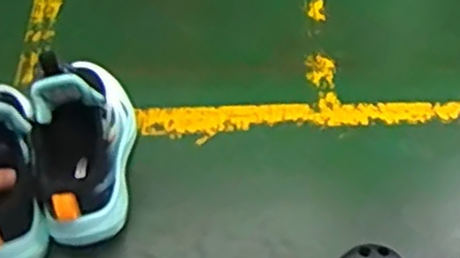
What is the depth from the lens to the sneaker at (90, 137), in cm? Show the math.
Opposite edges: (78, 61), (90, 246)
True span across the line of sight: about 16.4 cm
Span in the image = sqrt((90 - 78)^2 + (246 - 61)^2) = 185 px
Focal length: about 690 px
Depth = focal length * true span / span in the image = 690 * 16.4 / 185 = 61.2 cm
